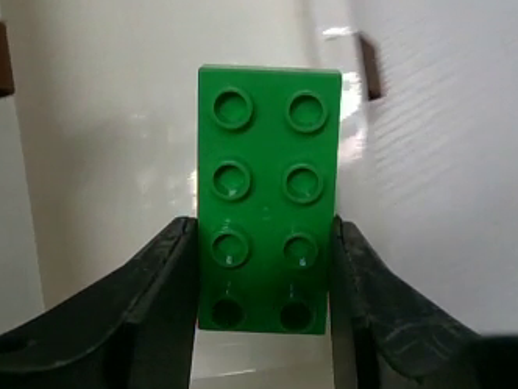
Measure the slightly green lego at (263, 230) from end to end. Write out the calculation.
Actual size ≈ 6.1 cm
Edge pixels: (259, 332), (270, 69)
Apparent size = √((270 - 259)² + (332 - 69)²) = 263 px
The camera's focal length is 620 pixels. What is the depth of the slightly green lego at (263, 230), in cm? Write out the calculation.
Distance = focal length · actual size / apparent size = 620 · 6.1 / 263 = 14.4 cm
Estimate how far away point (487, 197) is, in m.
0.269
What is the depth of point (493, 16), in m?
0.276
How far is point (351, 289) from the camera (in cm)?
10.0
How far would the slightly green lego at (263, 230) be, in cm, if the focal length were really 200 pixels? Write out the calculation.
Distance = focal length · actual size / apparent size = 200 · 6.1 / 263 = 4.6 cm
